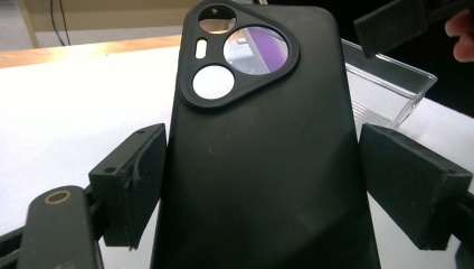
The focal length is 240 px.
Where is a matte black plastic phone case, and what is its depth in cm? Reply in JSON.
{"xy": [264, 206], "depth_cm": 7.9}
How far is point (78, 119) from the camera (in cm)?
23.4
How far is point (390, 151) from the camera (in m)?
0.074
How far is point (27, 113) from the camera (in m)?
0.227
